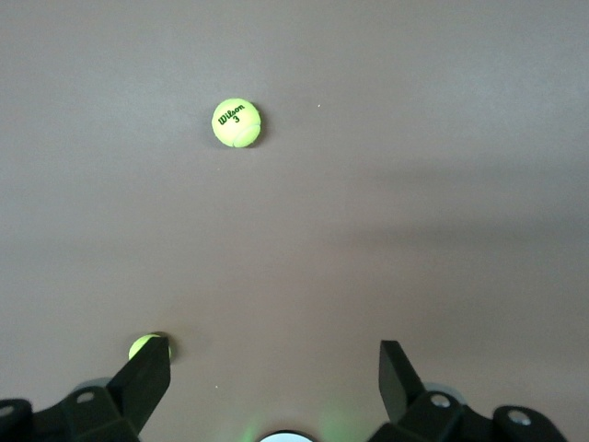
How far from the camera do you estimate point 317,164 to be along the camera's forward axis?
21.86 inches

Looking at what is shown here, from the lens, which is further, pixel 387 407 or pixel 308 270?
pixel 308 270

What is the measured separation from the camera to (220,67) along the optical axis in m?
0.526

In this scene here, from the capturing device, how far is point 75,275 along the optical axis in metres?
0.612

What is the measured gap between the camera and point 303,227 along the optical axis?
0.580 metres

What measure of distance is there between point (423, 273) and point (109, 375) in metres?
0.597

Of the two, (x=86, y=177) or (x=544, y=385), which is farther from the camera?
(x=544, y=385)

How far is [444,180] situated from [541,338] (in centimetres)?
33.4

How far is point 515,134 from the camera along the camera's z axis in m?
0.537

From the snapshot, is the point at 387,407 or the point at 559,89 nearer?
the point at 387,407

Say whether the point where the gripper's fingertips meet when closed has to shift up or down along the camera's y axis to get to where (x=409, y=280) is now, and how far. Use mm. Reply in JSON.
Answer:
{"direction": "down", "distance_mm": 31}

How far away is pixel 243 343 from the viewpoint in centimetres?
63.4

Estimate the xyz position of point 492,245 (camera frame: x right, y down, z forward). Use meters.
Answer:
(0.319, 0.033, 0.579)

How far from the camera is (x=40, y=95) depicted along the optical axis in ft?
1.778

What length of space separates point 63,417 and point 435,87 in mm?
565

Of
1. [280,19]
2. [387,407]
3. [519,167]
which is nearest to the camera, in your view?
[387,407]

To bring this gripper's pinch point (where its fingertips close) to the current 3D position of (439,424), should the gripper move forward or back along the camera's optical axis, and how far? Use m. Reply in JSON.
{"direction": "back", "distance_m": 0.071}

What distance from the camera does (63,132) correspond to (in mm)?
554

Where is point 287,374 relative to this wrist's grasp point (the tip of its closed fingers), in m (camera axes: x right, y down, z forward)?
(-0.007, 0.209, 0.482)

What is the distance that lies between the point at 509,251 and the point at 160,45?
0.632 m

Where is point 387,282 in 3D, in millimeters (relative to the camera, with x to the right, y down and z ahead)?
(152, 96, 598)

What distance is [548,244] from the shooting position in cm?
57.5

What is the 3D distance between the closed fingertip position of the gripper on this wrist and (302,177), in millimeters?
420

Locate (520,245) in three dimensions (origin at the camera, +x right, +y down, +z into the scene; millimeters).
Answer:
(364, 33, 577)

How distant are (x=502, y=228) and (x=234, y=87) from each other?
1.565 ft

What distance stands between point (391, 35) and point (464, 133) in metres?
0.181

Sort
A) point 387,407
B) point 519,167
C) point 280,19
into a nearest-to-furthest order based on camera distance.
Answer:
point 387,407, point 280,19, point 519,167
